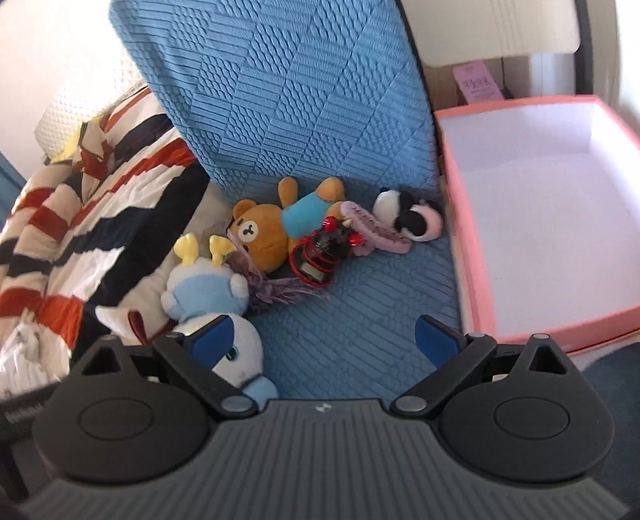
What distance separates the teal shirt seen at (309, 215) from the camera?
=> 42.7 cm
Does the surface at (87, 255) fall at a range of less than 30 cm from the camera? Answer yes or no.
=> no
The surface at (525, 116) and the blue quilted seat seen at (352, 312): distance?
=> 39.0 cm
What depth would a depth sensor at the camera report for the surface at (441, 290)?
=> 34.2 cm
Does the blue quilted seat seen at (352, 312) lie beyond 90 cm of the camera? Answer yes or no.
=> no
